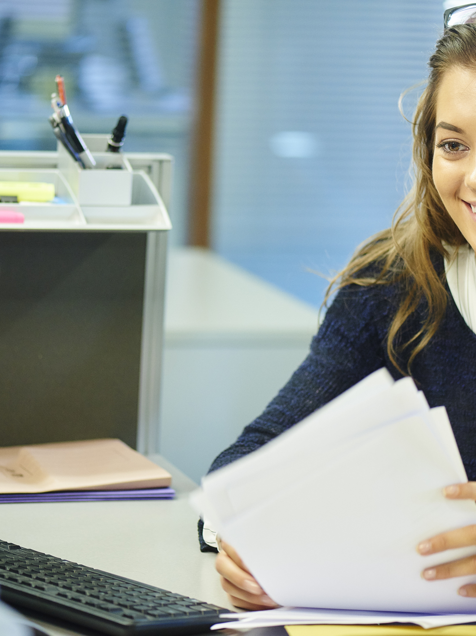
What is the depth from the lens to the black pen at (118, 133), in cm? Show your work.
Edge pixels: (122, 114), (113, 152)
True span across the line of sight ≈ 3.6 cm
Span in pixels = √((122 - 113)² + (152 - 114)²) = 39 px
Focal length ≈ 2730 px
Distance from the camera = focal length × true span / span in pixels = 2730 × 3.6 / 39 = 252.0 cm
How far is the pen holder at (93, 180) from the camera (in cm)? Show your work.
Edge pixels: (58, 168), (132, 168)
True span across the line of sight ≈ 6.8 cm
Span in pixels = 132 - 58 = 74 px
Distance from the camera = focal length × true span / span in pixels = 2730 × 6.8 / 74 = 250.9 cm
